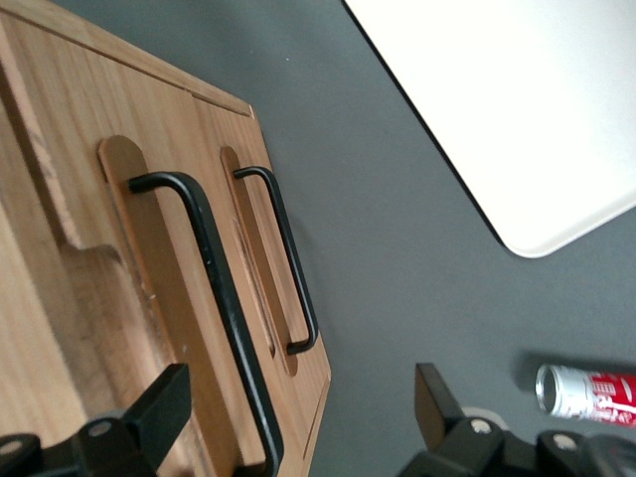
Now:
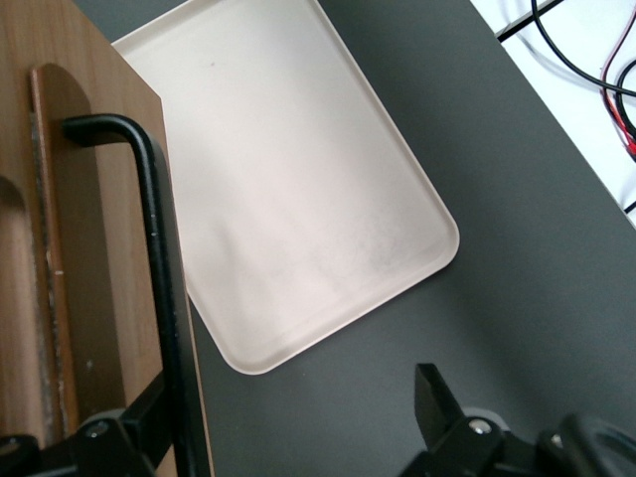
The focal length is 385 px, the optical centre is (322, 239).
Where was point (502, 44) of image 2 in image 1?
out of view
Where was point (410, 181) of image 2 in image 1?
out of view
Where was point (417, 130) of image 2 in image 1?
out of view
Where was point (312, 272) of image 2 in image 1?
[588, 160]
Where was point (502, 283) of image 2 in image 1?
out of view
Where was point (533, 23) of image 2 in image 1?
out of view
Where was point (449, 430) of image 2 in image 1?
on the gripper
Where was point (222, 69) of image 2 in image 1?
out of view
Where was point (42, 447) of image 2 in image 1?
on the gripper
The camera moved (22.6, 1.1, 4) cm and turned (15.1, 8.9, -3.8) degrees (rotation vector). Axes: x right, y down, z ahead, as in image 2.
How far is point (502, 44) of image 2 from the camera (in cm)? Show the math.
Match in image 1: out of view, so can't triangulate
Estimated depth ≈ 42.3 cm
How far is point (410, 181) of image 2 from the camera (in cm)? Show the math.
Match in image 1: out of view, so can't triangulate
Estimated depth ≈ 41.0 cm
